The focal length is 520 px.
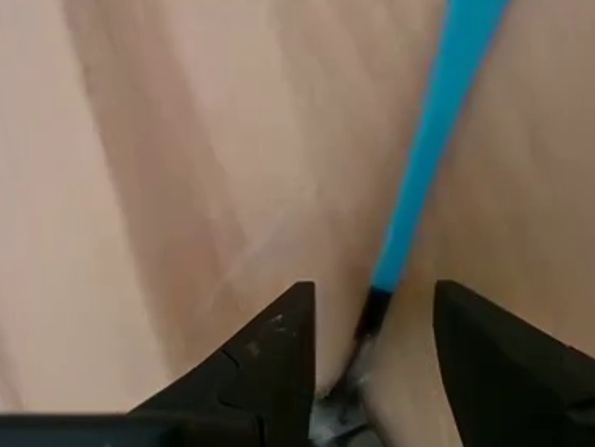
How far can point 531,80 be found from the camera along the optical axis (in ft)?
0.343

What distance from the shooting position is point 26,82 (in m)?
0.127

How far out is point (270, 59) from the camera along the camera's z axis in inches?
4.51

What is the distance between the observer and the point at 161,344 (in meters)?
0.129

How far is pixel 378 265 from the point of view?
0.380 feet

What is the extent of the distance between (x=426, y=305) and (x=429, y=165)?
1.23 inches

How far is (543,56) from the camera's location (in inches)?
4.07

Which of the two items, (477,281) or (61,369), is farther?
(61,369)

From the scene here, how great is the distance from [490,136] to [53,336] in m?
0.116

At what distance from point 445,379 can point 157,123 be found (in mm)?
84

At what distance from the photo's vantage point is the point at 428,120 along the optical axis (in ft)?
0.360

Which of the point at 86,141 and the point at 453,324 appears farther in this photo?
the point at 86,141

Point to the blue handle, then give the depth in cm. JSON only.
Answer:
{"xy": [426, 168], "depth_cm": 11.1}

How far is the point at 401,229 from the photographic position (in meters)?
0.114

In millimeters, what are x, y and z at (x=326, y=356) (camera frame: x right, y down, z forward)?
(7, 31, 121)

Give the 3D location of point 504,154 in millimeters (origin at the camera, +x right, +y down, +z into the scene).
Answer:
(44, -15, 107)

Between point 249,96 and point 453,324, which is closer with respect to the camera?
point 453,324

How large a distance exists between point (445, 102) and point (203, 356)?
0.268 ft
